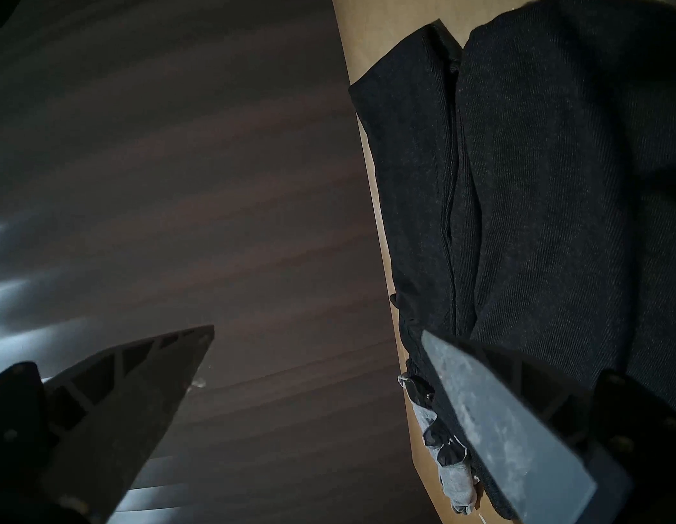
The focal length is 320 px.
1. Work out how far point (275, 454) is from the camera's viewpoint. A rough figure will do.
That's 1.48 m.
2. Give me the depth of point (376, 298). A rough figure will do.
Depth: 1.28 m.
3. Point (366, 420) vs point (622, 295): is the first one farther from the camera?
yep
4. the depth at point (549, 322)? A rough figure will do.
Roughly 0.21 m from the viewpoint.
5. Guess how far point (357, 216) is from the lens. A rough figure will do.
About 1.12 m.
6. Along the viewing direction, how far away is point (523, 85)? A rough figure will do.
Its depth is about 0.16 m.
